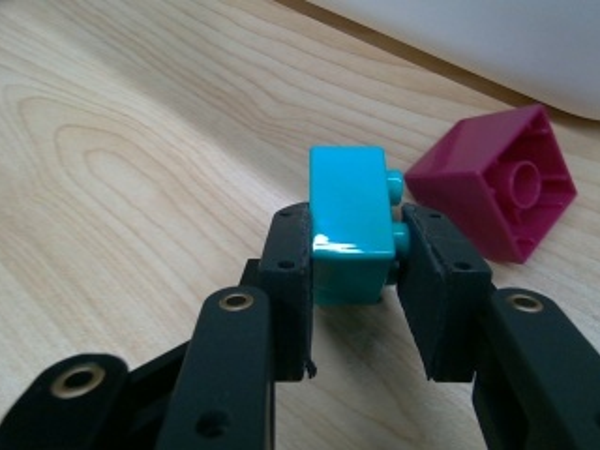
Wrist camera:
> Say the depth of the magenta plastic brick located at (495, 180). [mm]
107 mm.
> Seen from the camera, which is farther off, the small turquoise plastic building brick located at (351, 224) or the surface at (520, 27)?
The surface at (520, 27).
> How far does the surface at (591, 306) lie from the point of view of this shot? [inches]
4.2 in.
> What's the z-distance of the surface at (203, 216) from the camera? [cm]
14.0 cm.
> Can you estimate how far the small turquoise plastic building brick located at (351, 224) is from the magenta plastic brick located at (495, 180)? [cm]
4.7 cm.
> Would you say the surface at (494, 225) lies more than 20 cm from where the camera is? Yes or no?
No.
